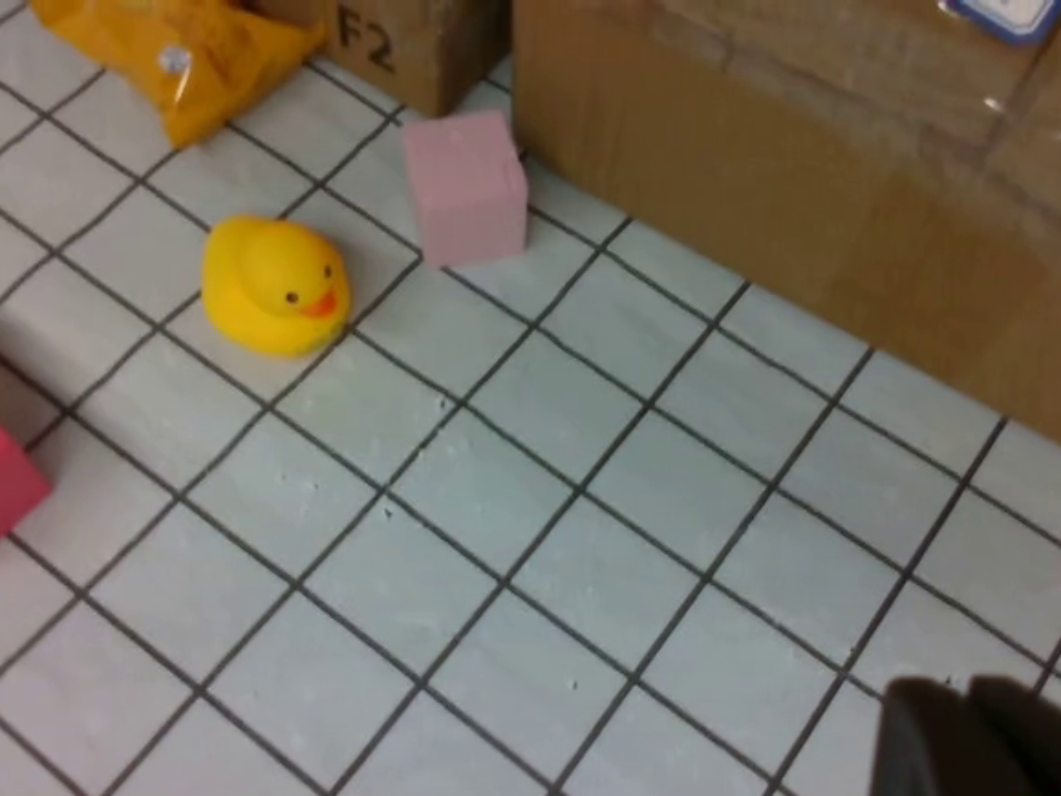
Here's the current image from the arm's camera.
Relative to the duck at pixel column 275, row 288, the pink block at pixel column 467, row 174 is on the right in the image.
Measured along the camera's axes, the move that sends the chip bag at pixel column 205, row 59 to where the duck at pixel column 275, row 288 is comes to 3.5 cm right, 8.8 cm down and 5.3 cm back.
